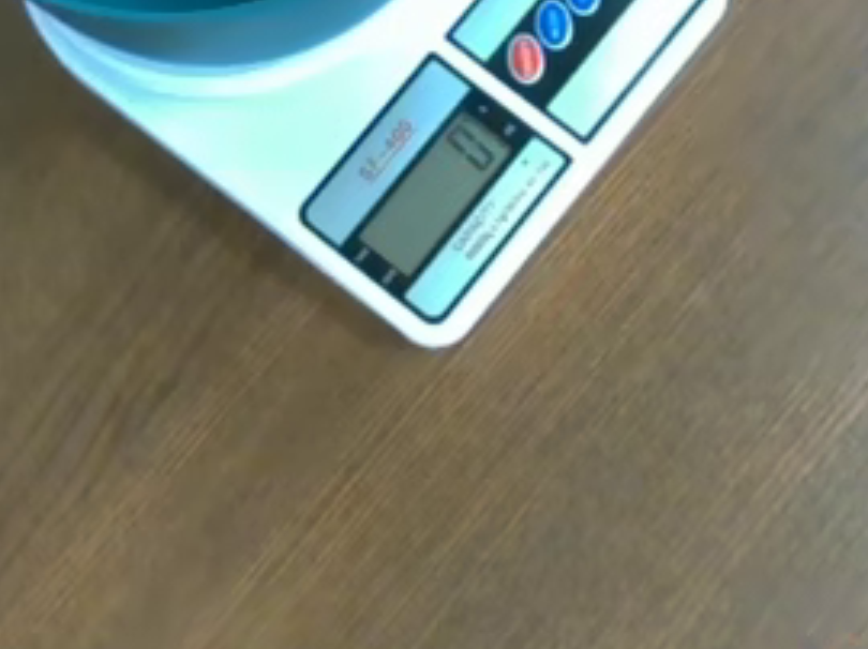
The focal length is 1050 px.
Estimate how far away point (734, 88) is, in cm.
33.5
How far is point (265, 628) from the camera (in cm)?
31.6
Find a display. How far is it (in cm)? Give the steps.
Pixel: (445, 181)
Endpoints: (384, 255), (489, 129)
Span in the image = √((489 - 384)² + (255 - 129)²) = 164 px
Actual span ≈ 5.1 cm
Distance from the camera = focal length · actual span / span in the image = 1050 · 5.1 / 164 = 32.7 cm
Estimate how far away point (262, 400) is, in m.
0.331
